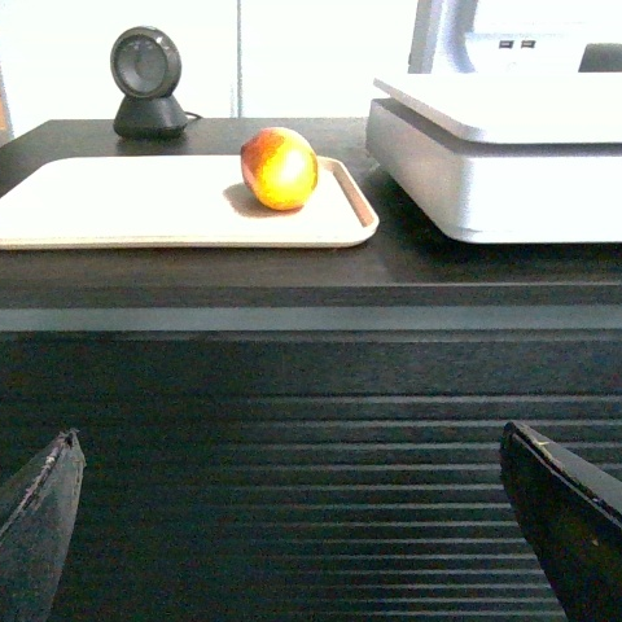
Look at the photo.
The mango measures 60 mm across.
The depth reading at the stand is 675 mm.
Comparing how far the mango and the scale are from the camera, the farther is the mango.
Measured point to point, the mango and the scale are 167 mm apart.
